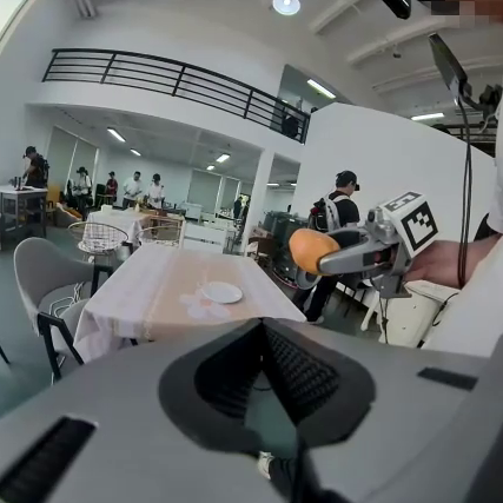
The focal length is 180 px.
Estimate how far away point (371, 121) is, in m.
2.47
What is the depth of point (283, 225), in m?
3.09
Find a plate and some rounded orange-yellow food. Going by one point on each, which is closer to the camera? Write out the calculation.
Plate: pixel (222, 292), depth ≈ 65.5 cm
Rounded orange-yellow food: pixel (308, 244), depth ≈ 25.1 cm
Compare the depths: 25.1 < 65.5
Answer: rounded orange-yellow food
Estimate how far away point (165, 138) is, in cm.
415.3
